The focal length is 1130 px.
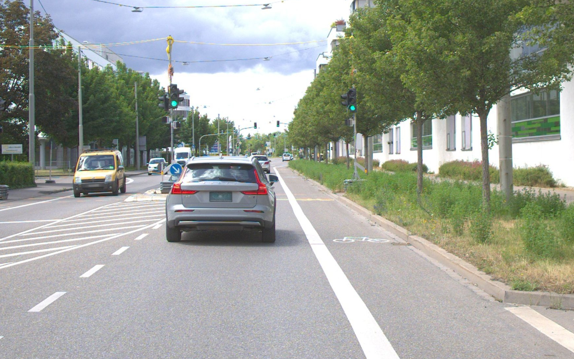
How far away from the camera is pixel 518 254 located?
14.2 m

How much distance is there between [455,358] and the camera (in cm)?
855

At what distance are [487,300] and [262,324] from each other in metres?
2.77

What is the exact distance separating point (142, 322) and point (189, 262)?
5526 millimetres

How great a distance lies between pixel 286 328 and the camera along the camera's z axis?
9936 millimetres

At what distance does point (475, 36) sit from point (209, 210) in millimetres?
6168

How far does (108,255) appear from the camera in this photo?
54.5ft

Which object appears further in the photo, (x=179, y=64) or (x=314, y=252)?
(x=179, y=64)

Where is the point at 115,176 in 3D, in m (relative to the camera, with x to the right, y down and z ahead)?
(-6.80, -0.13, 44.46)

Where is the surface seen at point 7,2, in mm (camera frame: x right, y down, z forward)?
(-16433, -10304, 65913)

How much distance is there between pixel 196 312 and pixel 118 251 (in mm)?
6666

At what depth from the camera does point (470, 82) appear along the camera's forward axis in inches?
863

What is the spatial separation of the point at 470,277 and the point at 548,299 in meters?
2.78

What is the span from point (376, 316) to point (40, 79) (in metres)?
54.3

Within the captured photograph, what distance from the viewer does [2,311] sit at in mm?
10925

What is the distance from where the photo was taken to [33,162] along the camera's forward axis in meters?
54.9

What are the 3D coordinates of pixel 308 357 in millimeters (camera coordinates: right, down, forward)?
(160, 1347, 8607)

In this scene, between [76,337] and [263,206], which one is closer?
[76,337]

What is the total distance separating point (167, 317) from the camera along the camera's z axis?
10541 mm

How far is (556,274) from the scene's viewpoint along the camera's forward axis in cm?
1251

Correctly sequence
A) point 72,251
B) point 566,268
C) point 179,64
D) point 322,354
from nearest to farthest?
1. point 322,354
2. point 566,268
3. point 72,251
4. point 179,64

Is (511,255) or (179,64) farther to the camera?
(179,64)

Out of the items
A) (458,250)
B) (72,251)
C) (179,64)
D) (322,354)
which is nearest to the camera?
(322,354)
